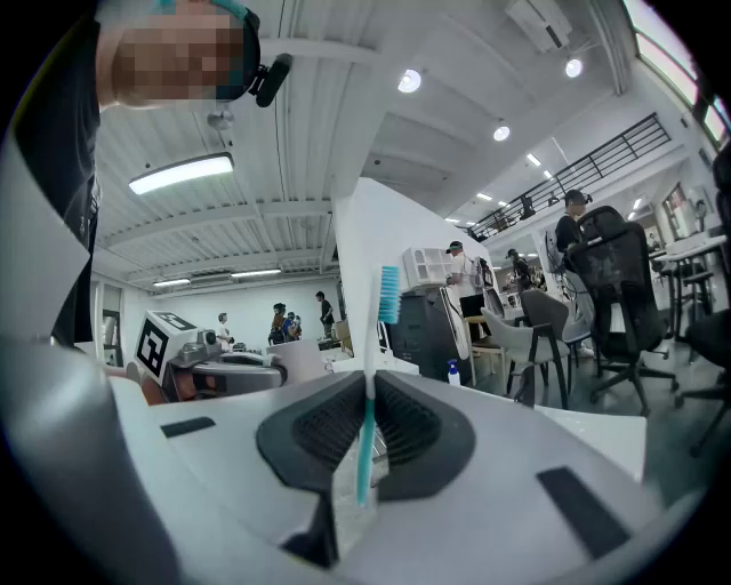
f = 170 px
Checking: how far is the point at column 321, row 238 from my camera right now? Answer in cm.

~349.4 cm

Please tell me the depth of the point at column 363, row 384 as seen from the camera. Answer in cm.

~10.0 cm

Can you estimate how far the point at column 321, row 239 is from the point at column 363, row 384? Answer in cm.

~375.6 cm

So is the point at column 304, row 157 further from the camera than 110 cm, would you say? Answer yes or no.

yes

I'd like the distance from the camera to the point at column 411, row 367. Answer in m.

~1.038 m

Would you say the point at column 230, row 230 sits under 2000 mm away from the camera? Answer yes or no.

no

